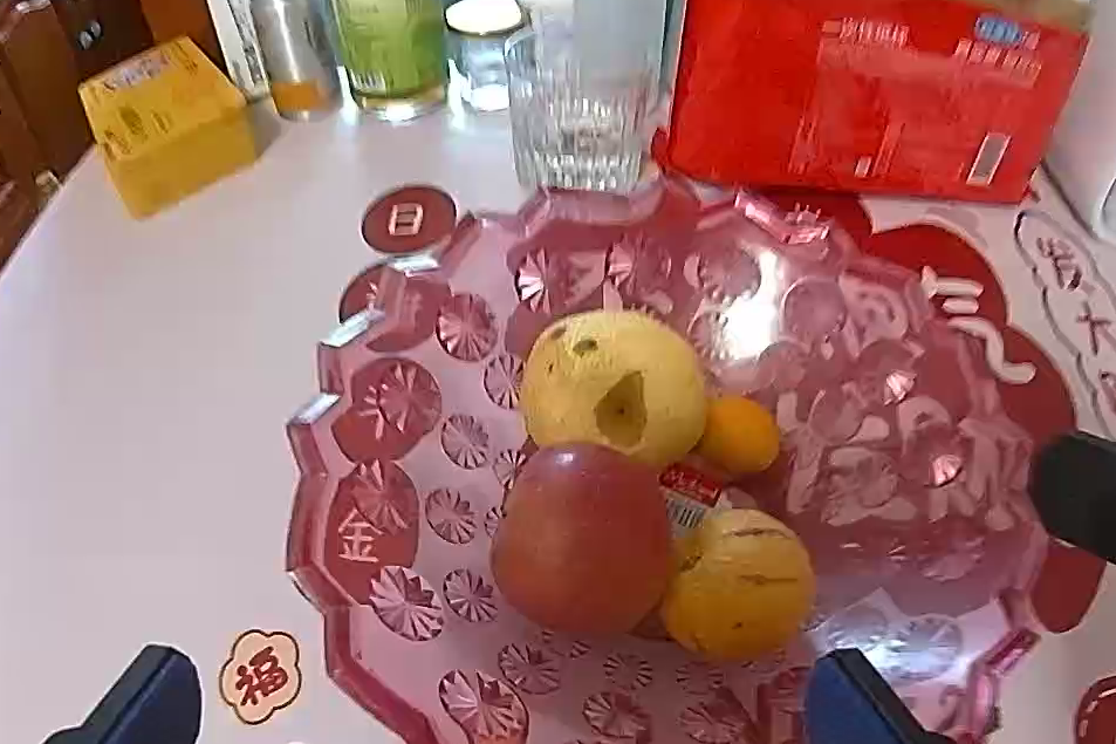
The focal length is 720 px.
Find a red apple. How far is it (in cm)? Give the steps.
Location: (580, 537)
Edges: (548, 630), (627, 457)
Span in the image = √((627 − 548)² + (630 − 457)²) = 190 px
Actual span ≈ 6.2 cm
Distance = focal length × actual span / span in the image = 720 × 6.2 / 190 = 23.5 cm
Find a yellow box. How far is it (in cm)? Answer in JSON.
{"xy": [169, 124], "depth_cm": 41.3}
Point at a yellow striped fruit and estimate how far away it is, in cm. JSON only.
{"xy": [737, 582], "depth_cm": 22.2}
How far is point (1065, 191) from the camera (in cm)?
40.0
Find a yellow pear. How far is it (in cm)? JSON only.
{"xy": [608, 384], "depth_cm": 26.0}
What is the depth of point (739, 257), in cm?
30.6
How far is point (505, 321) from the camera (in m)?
0.307
